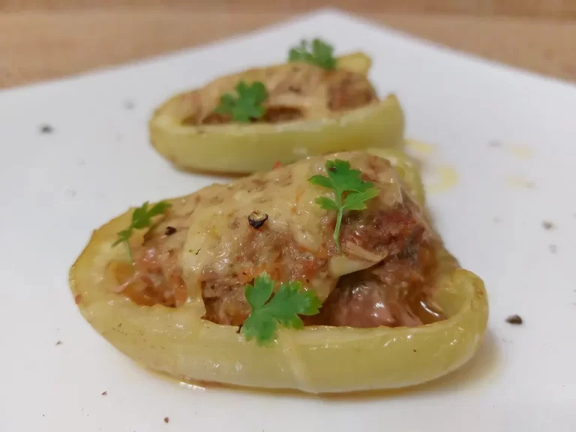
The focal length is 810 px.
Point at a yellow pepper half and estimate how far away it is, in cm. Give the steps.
Pixel: (292, 347)
Edge pixels: (85, 317), (478, 344)
Apparent size = √((478 - 85)² + (344 - 317)²) = 394 px
True size ≈ 9.2 cm
Distance = focal length · true size / apparent size = 810 · 9.2 / 394 = 18.9 cm
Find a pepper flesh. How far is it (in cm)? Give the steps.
Pixel: (273, 136)
Edge pixels: (151, 141), (403, 118)
Apparent size = √((403 - 151)² + (141 - 118)²) = 253 px
True size ≈ 8.1 cm
Distance = focal length · true size / apparent size = 810 · 8.1 / 253 = 25.9 cm
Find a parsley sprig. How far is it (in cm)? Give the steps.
Pixel: (341, 188)
Edge pixels: (339, 159), (339, 251)
Apparent size = 251 - 159 = 92 px
True size ≈ 2.2 cm
Distance = focal length · true size / apparent size = 810 · 2.2 / 92 = 19.4 cm
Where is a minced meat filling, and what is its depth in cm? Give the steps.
Pixel: (286, 256)
Edge pixels: (113, 263), (435, 259)
Apparent size = √((435 - 113)² + (263 - 259)²) = 322 px
True size ≈ 7.8 cm
Distance = focal length · true size / apparent size = 810 · 7.8 / 322 = 19.6 cm
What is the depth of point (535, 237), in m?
0.229
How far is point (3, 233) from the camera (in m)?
0.240
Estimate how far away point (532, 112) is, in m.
0.278
